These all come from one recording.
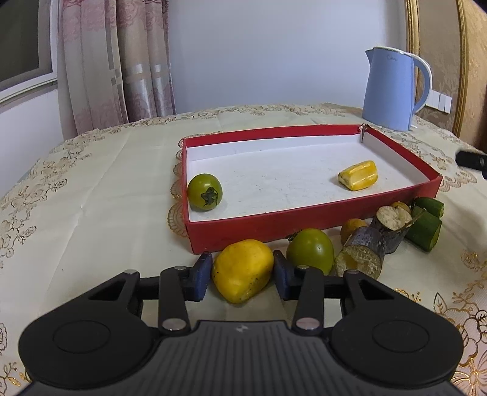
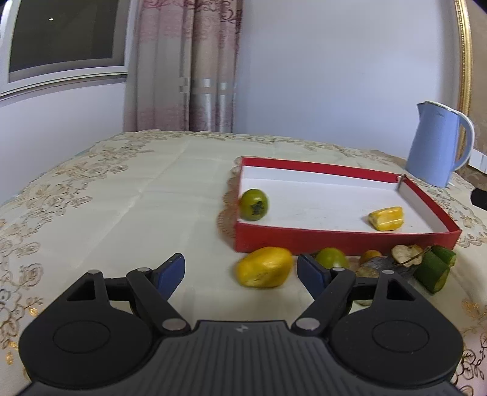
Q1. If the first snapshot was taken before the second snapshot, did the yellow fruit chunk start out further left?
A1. no

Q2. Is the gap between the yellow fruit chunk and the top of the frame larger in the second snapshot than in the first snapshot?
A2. yes

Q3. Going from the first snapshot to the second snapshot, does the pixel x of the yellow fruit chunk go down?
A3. yes

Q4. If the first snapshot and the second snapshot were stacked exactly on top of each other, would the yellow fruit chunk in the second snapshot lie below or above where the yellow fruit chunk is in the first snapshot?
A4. below

